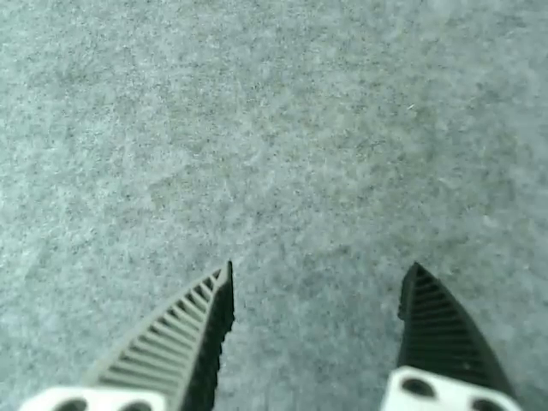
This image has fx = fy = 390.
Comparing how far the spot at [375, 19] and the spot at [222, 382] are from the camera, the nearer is the spot at [222, 382].
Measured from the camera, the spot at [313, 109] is 185 mm away.
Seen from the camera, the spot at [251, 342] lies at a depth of 152 mm.
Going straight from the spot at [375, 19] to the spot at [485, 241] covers 123 mm.
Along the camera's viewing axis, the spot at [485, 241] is 154 mm out.
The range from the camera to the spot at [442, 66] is 184 mm.
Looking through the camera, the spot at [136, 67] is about 206 mm away.
